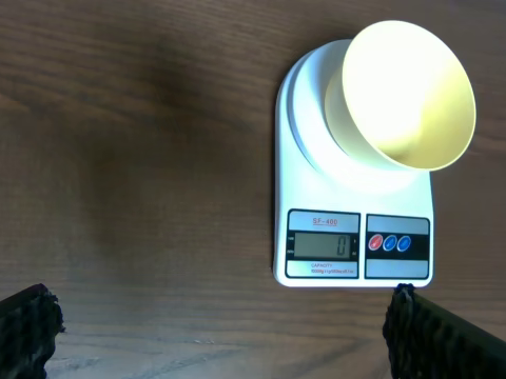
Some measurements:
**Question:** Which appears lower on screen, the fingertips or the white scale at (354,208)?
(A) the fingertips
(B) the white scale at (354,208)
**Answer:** A

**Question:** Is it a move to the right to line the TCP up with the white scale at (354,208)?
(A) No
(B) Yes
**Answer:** B

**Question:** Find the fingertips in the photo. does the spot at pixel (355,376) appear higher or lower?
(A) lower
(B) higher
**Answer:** A

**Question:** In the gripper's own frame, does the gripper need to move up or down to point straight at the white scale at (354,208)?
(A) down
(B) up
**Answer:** A

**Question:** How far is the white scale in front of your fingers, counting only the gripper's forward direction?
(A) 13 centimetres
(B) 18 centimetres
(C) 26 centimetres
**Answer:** B

